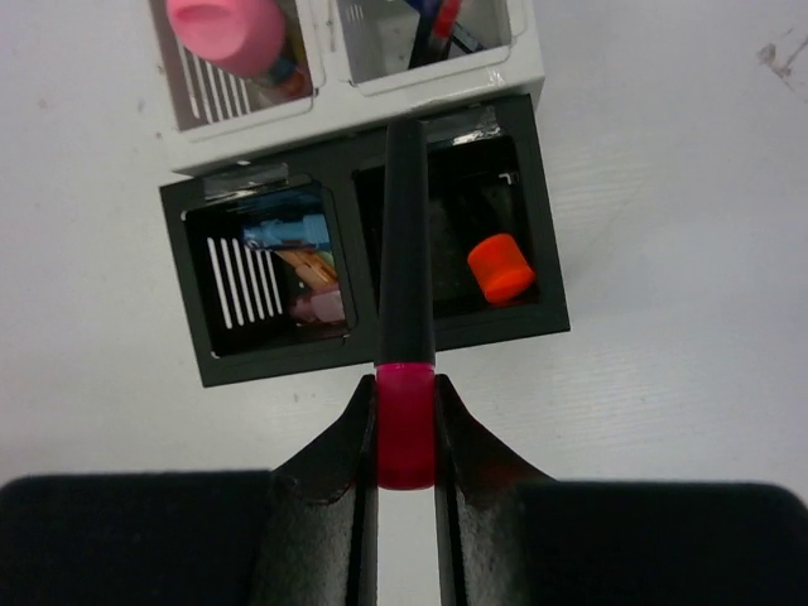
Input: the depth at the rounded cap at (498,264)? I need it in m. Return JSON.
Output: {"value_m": 0.247}
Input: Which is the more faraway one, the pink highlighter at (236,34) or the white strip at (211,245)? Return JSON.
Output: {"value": "white strip"}
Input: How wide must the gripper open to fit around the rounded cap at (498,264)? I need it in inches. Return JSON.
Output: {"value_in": 1.0}
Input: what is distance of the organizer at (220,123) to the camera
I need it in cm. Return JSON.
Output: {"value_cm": 23.9}
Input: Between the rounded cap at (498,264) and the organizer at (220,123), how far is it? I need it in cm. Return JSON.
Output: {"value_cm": 15.2}
